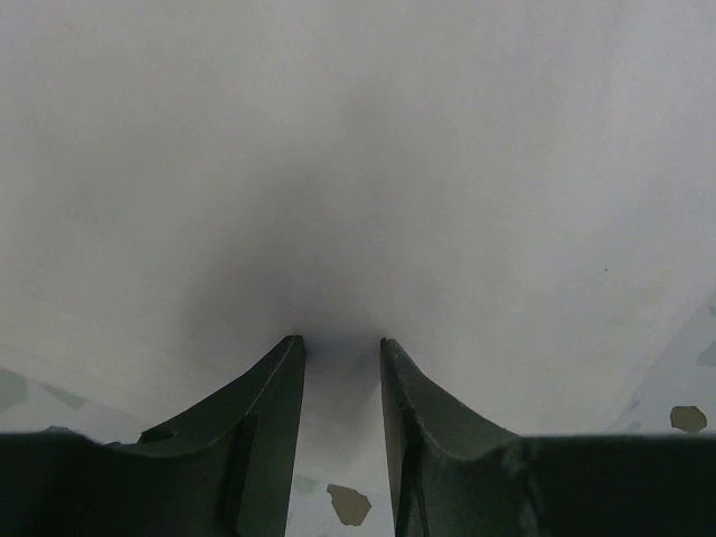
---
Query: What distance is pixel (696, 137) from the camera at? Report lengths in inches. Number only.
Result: 5.6
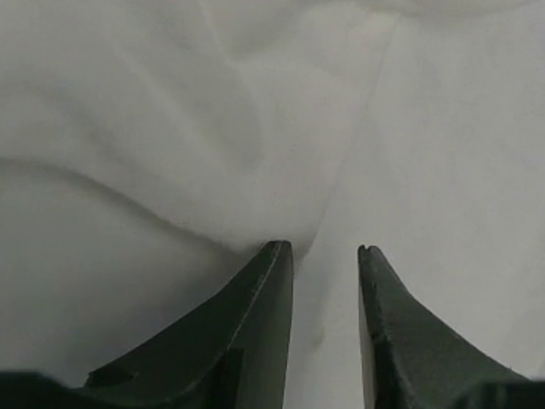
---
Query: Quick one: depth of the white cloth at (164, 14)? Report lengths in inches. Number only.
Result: 5.5
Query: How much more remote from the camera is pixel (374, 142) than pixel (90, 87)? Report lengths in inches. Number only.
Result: 1.6
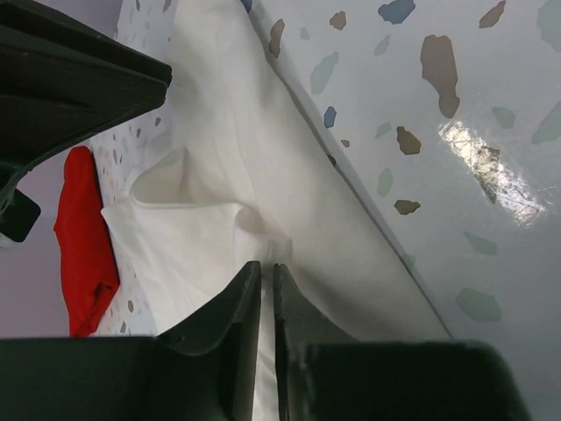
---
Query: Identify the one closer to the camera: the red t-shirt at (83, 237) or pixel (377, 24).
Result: pixel (377, 24)
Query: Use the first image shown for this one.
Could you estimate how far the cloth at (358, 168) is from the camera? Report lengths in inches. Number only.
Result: 5.2
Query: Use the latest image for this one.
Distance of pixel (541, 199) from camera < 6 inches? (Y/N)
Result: Y
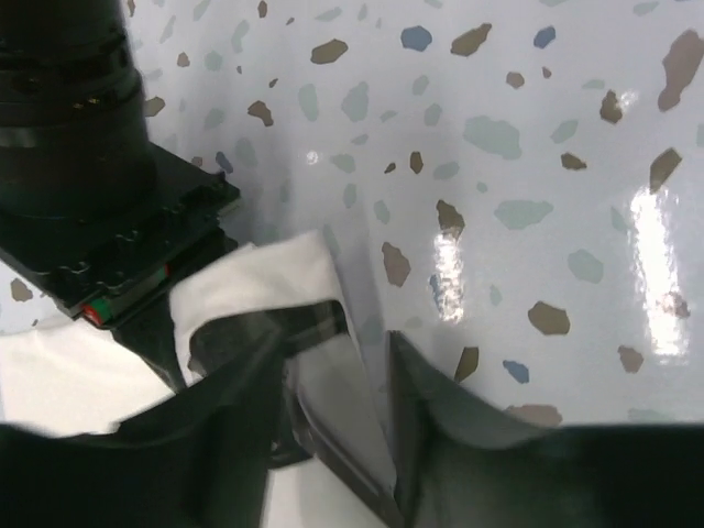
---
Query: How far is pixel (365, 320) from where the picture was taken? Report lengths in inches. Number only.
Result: 7.8
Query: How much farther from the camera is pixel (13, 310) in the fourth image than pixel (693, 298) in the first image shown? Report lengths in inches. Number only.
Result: 5.0
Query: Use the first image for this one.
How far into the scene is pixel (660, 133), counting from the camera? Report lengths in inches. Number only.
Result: 5.5
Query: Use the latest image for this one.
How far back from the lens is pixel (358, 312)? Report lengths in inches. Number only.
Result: 7.8
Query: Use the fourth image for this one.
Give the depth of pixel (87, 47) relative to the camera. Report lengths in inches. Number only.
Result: 4.7
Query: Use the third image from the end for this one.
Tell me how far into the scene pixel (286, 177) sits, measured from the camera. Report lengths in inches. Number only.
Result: 6.3
